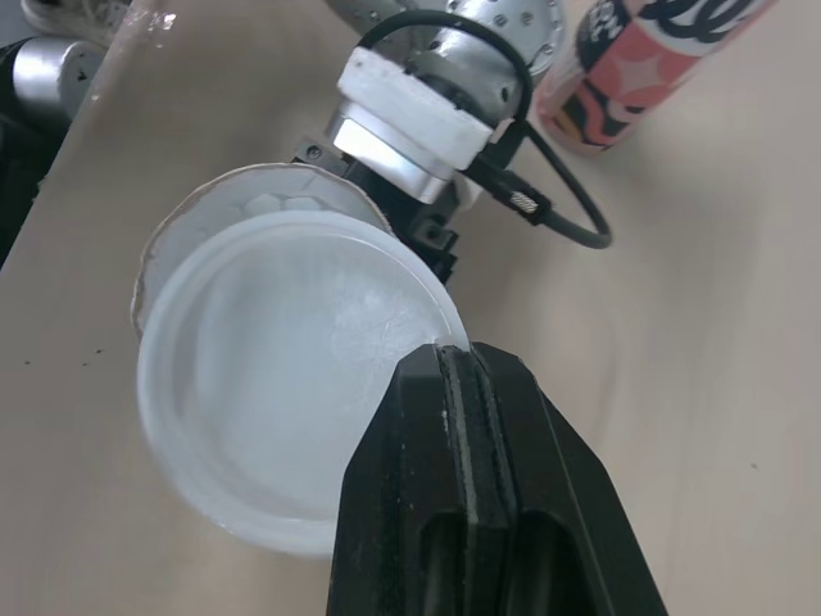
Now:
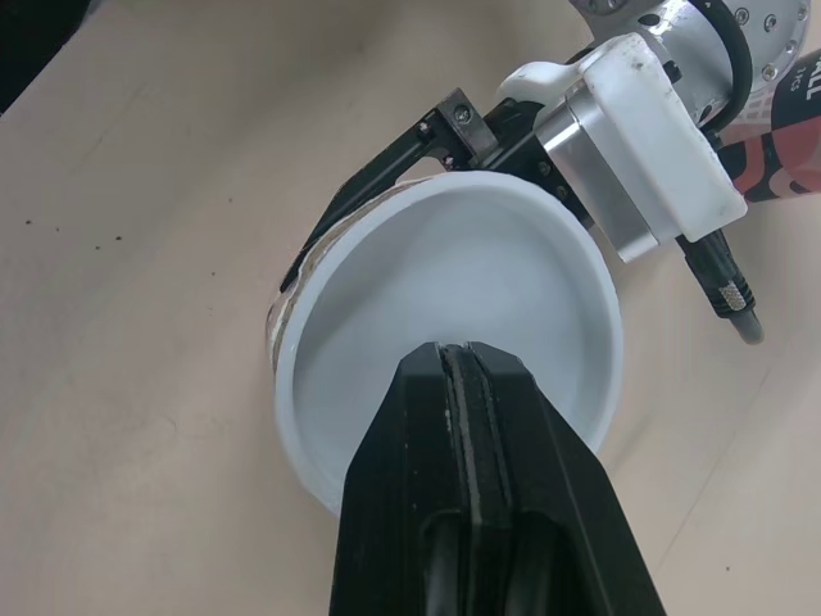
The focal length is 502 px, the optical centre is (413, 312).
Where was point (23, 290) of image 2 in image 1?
[37, 413]
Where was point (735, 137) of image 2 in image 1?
[568, 93]
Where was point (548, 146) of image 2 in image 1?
[337, 144]
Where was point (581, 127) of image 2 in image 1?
[351, 120]
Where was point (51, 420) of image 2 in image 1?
[86, 510]
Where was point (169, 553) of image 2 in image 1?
[216, 595]
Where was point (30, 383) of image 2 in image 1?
[61, 485]
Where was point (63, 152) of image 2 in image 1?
[39, 298]
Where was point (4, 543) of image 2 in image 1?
out of view
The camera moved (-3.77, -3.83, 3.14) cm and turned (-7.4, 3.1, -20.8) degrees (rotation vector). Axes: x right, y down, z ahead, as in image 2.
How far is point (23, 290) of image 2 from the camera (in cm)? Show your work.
Match in image 1: (37, 413)
Lens distortion: small
Corrected for the turn = (37, 413) rotated by (7.4, -3.1, 20.8) degrees = (-7, 201)
Disparity in y = 201 - 290 = -89 px
Pixels from centre = 201 - 312 = -111 px
Depth = (focal length * move down - pixels from centre * move ahead) / disparity = (502 * (-3.83) - (-111) * 3.14) / (-89) = (-1922.66 - (-348.54)) / (-89) = -1574.12 / (-89) = 17.7 cm
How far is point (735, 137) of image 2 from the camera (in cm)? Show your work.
Match in image 1: (568, 93)
Lens distortion: small
Corrected for the turn = (568, 93) rotated by (7.4, -3.1, 20.8) degrees = (629, 87)
Disparity in x = 629 - 735 = -106 px
Pixels from centre = 629 - 413 = 216 px
Depth = (focal length * move right - pixels from centre * move ahead) / disparity = (502 * (-3.77) - 216 * 3.14) / (-106) = (-1892.54 - 678.24) / (-106) = -2570.78 / (-106) = 24.3 cm
